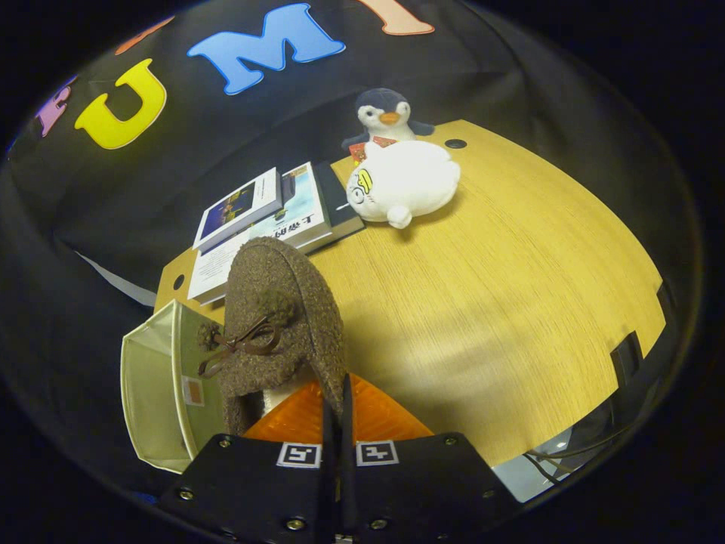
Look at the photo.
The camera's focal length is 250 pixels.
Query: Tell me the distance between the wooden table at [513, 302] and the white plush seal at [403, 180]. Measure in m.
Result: The distance is about 0.253 m.
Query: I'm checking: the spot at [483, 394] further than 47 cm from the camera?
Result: No
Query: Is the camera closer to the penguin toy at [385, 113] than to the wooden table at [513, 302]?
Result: No
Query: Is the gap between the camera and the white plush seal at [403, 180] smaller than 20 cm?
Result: No
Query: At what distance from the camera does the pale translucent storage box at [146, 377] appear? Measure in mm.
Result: Around 259 mm.
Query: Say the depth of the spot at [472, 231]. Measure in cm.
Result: Roughly 36.4 cm.
